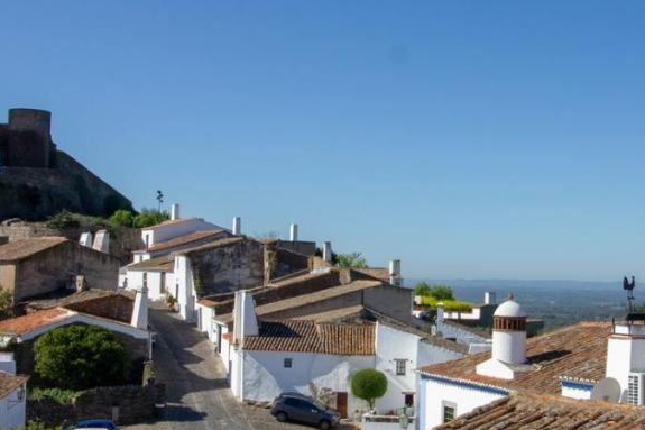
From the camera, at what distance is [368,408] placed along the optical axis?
3454 cm

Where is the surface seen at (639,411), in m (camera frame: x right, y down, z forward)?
(3.01, 1.87, 9.61)

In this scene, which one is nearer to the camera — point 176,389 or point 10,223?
point 176,389

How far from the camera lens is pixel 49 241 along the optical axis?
51.7 meters

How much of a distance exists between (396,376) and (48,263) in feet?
70.7

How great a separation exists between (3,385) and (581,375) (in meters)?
16.8

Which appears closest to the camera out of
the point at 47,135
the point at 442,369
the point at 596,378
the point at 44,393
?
the point at 596,378

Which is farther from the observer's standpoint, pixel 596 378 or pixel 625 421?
pixel 596 378

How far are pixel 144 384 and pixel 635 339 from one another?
23.4 metres

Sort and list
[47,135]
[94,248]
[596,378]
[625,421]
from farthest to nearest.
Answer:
[47,135] → [94,248] → [596,378] → [625,421]

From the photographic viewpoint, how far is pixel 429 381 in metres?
22.9

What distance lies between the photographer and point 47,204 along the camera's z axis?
70.5 metres

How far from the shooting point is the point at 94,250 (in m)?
55.0

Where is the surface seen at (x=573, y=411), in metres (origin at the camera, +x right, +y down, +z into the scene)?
(2.55, 1.99, 10.32)

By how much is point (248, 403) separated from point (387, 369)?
4.84 metres

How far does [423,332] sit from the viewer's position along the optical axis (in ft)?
122

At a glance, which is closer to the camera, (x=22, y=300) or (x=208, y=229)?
(x=22, y=300)

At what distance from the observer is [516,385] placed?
19464mm

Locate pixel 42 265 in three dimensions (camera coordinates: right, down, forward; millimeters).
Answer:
(-12889, 2353, 49223)

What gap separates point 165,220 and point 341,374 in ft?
107

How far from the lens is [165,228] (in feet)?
200

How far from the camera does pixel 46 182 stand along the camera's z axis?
2810 inches

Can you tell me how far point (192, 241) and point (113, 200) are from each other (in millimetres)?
19694
